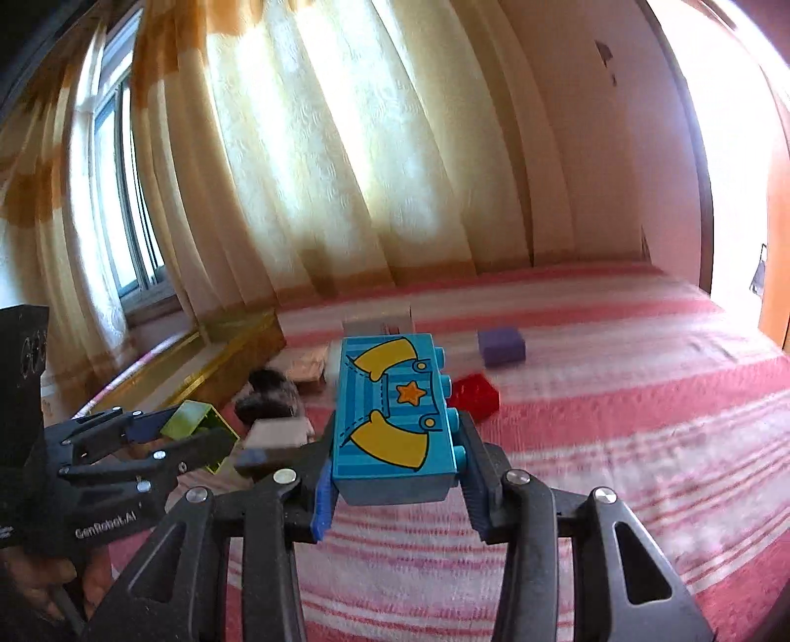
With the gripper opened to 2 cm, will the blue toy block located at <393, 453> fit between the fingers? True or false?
false
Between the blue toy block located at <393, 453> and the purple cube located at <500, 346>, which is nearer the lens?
blue toy block
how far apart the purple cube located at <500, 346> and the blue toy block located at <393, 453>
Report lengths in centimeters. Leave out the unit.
19.4
